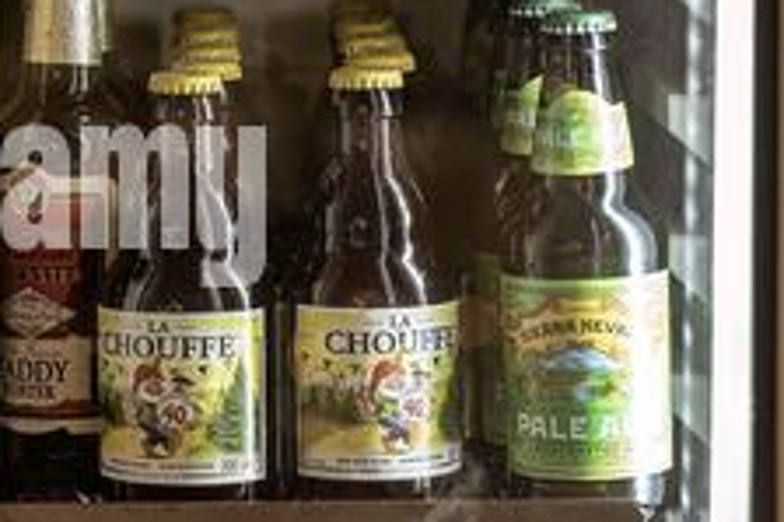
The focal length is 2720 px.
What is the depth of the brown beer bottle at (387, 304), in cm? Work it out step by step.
Edges: (367, 56), (378, 496)
True size ≈ 25.7 cm
Size in pixels = √((378 - 367)² + (496 - 56)²) = 440 px
Distance = focal length · true size / size in pixels = 2720 · 25.7 / 440 = 158.9 cm
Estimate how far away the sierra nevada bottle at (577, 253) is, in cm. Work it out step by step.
Edges: (584, 7), (584, 494)
True size ≈ 28.4 cm
Size in pixels = 494 - 7 = 487 px
Distance = focal length · true size / size in pixels = 2720 · 28.4 / 487 = 158.6 cm
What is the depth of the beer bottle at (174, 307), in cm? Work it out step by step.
Edges: (173, 64), (184, 497)
True size ≈ 25.2 cm
Size in pixels = √((184 - 173)² + (497 - 64)²) = 433 px
Distance = focal length · true size / size in pixels = 2720 · 25.2 / 433 = 158.3 cm
